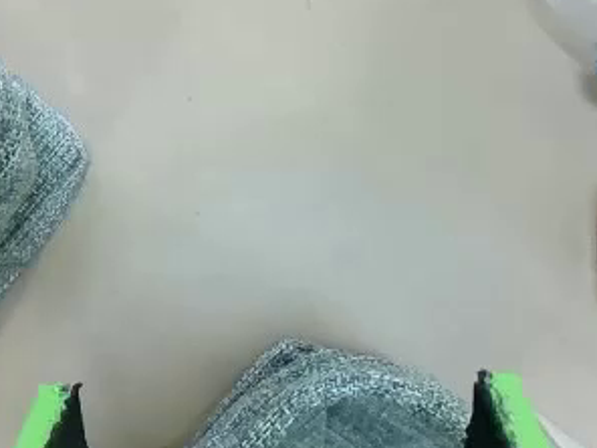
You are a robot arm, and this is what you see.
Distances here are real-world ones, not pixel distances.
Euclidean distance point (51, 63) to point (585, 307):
240 mm
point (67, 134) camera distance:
255 mm
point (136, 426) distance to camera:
255 mm
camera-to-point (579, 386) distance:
290 mm
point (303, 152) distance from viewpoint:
277 mm
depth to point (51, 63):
261 mm
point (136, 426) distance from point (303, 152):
121 mm
